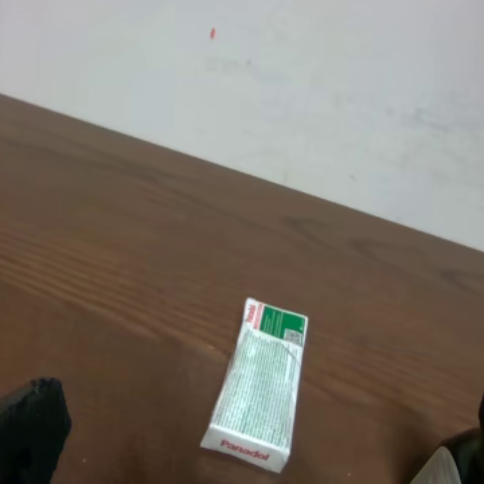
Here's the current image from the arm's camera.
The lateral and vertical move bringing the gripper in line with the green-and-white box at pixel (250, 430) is 0 inches to the left and 5 inches down.
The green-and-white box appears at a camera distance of 10 inches.
